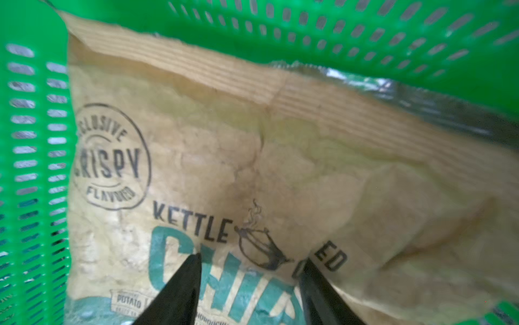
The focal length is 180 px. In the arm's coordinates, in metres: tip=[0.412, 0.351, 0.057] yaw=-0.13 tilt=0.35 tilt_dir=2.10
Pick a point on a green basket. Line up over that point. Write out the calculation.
Green basket: at (38, 125)
Spot straight below the gripper: (250, 263)
Gap right in the image ~ -0.099 m
Gap up in the image ~ 0.066 m
Image right, in the arm's axes = (cos(yaw), sin(yaw)) = (cos(-0.13), sin(-0.13)) = (0.992, -0.130)
Image up, in the arm's axes = (-sin(yaw), cos(yaw)) = (0.130, 0.992)
Move = gap right * image right + gap up * image up = -0.099 * (0.992, -0.130) + 0.066 * (0.130, 0.992) = (-0.090, 0.078) m
New position = tip + move = (0.412, 0.351) + (-0.090, 0.078) = (0.322, 0.429) m
Length of the move = sqrt((-0.090)**2 + 0.078**2) = 0.119 m
Lined up to begin with (within 0.02 m)? 0.119 >= 0.02, so no
